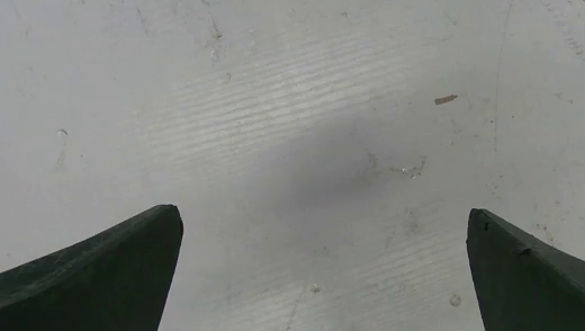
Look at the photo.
<question>How far is pixel 221,225 from me, looking through this camera (inches)? Reply in plain English.</question>
<answer>Somewhere near 10.5 inches.</answer>
<question>If I'm looking through this camera, how far away is pixel 34,158 (inches)? Reply in plain English.</question>
<answer>It's about 10.7 inches away.</answer>
<question>how far away is pixel 378,79 from the camera in this shot
(in inches) Reply in plain English.</question>
<answer>I'd estimate 10.0 inches.</answer>
<question>Let me know the depth of pixel 464,232. (in inches) Reply in plain English.</question>
<answer>Depth: 10.1 inches.</answer>
<question>What's the distance to pixel 29,77 from the camera position (inches)? Reply in plain English.</question>
<answer>Roughly 10.6 inches.</answer>
<question>Tell me the distance from the viewpoint to pixel 143,71. (in inches) Reply in plain English.</question>
<answer>Estimated at 10.4 inches.</answer>
<question>Report the depth value at pixel 415,151. (in inches) Reply in plain English.</question>
<answer>About 10.1 inches.</answer>
<question>For the log: distance between pixel 378,79 and pixel 464,232 (inches)? Reply in plain English.</question>
<answer>I'd say 3.7 inches.</answer>
